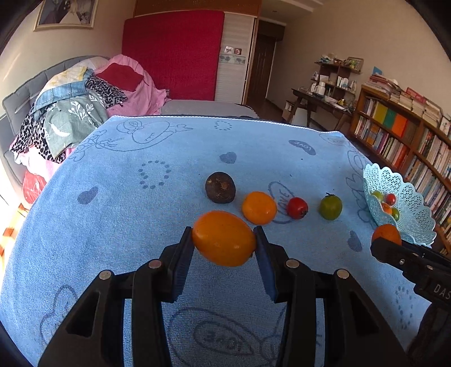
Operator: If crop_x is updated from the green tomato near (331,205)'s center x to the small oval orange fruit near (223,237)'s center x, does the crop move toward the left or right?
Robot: left
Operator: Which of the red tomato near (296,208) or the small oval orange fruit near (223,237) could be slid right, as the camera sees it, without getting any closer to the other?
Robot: the red tomato
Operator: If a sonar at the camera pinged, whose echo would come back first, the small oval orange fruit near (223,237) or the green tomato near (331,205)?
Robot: the small oval orange fruit
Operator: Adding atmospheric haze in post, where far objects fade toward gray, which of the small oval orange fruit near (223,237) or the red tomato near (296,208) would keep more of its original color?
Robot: the small oval orange fruit
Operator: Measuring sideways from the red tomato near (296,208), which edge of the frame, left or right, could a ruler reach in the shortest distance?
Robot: right
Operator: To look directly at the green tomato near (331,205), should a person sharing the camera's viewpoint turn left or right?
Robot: right
